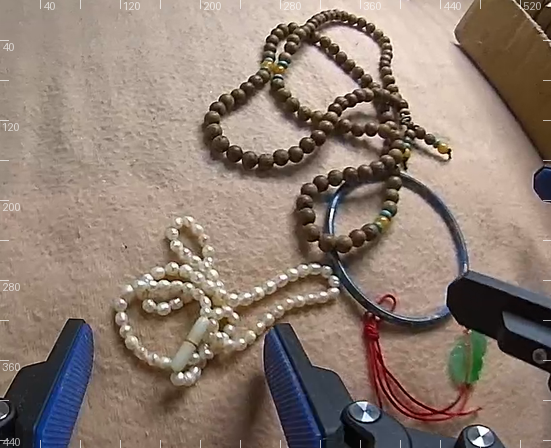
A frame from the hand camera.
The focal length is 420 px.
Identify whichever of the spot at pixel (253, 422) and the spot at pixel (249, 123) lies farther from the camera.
The spot at pixel (249, 123)
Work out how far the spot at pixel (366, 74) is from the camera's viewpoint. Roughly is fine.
Around 213 mm
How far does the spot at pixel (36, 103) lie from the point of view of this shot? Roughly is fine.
Around 150 mm
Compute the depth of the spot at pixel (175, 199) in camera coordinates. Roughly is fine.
Around 149 mm
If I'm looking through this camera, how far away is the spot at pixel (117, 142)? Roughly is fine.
Around 153 mm
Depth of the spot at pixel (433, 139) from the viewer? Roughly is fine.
Around 200 mm
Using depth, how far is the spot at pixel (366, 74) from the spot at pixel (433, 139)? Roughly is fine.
Around 50 mm
